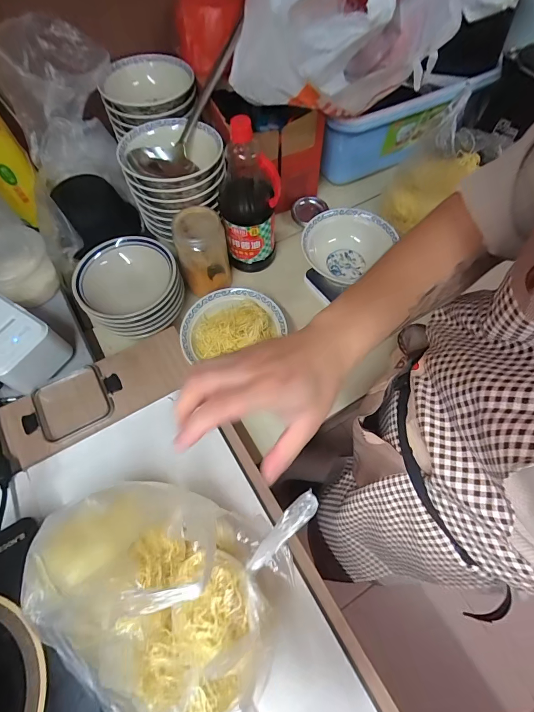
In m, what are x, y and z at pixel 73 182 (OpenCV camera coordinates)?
(-0.390, -0.350, 0.698)

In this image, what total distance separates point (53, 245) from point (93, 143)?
232 mm

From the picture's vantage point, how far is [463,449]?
314 mm

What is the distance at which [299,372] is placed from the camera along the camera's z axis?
0.265 m

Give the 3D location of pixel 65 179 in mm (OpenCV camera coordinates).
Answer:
(-406, -356, 698)

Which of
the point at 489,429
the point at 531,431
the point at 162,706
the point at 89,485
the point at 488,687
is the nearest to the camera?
the point at 531,431

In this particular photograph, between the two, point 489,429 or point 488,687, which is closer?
point 489,429

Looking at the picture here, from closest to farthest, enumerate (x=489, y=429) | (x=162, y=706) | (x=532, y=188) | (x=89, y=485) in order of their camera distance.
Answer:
(x=489, y=429) < (x=532, y=188) < (x=162, y=706) < (x=89, y=485)

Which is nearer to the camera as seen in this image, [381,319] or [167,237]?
[381,319]

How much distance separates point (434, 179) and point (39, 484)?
2.859 feet

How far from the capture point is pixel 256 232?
0.659 metres

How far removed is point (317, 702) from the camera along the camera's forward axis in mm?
410

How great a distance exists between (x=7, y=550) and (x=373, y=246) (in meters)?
0.768

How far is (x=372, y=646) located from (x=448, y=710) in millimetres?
262

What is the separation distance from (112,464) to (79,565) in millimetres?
186

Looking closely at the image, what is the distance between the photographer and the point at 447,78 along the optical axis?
2.422 feet

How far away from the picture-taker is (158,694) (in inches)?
13.47

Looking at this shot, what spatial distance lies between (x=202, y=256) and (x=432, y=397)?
44.8cm

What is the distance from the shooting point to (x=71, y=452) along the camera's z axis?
517 millimetres

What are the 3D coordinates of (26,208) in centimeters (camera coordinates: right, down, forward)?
(-55.3, -33.8, 79.4)

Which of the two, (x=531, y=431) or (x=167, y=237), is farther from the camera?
(x=167, y=237)

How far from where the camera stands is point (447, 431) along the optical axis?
13.01 inches

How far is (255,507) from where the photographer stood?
19.21 inches
